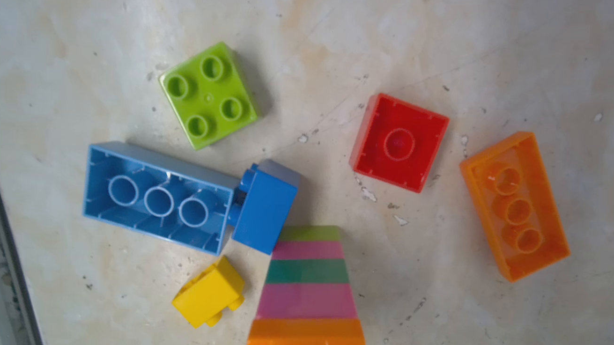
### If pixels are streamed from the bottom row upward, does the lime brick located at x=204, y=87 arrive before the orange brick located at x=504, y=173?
No.

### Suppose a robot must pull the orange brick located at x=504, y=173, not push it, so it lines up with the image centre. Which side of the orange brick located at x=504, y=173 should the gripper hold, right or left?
Left.

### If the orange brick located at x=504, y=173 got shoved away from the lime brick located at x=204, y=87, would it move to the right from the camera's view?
Yes.

